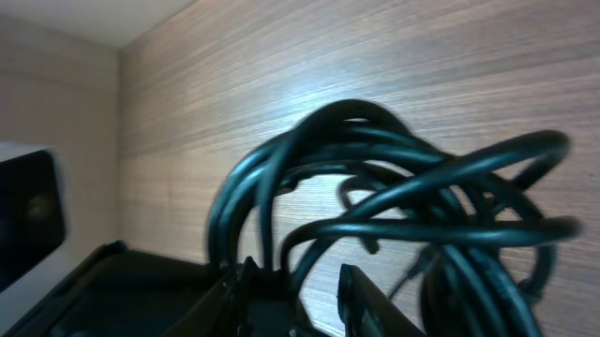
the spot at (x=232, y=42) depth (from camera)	49.0 centimeters
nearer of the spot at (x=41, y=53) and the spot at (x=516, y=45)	The spot at (x=516, y=45)
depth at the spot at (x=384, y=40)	32.8 centimeters
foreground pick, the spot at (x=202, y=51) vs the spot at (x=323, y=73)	The spot at (x=323, y=73)
